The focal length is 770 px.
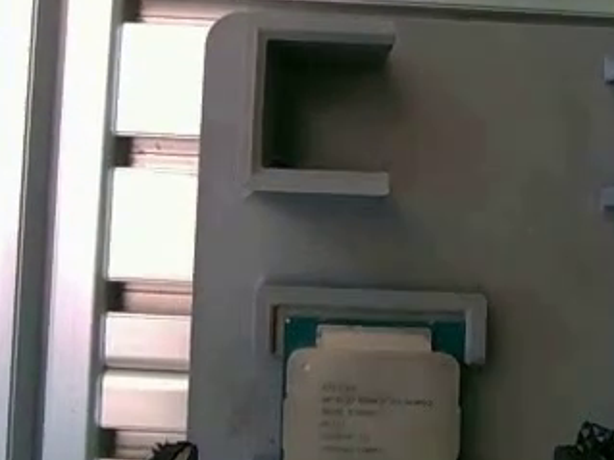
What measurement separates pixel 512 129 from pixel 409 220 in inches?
1.45

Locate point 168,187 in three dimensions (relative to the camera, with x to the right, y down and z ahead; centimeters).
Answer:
(-3.8, -1.2, 21.0)

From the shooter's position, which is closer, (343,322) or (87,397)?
(343,322)

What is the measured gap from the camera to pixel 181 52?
20.8cm

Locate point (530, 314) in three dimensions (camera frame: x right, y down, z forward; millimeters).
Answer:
(59, 22, 204)

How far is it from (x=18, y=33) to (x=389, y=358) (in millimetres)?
132

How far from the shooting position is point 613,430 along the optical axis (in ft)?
0.671

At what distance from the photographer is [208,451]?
20.7 cm

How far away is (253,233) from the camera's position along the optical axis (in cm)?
20.4

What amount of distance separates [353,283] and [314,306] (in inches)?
0.60

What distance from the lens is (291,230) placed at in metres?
0.204

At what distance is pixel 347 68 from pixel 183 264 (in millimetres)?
69

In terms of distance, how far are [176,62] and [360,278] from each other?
0.077m

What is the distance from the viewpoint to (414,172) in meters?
0.203

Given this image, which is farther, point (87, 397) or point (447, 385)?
point (87, 397)

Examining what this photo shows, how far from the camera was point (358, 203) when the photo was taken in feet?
0.666

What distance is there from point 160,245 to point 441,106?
3.35 inches

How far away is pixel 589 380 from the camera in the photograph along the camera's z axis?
205 mm

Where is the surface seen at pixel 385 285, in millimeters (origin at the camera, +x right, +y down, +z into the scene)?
(21, 14, 204)

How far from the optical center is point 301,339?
193 millimetres
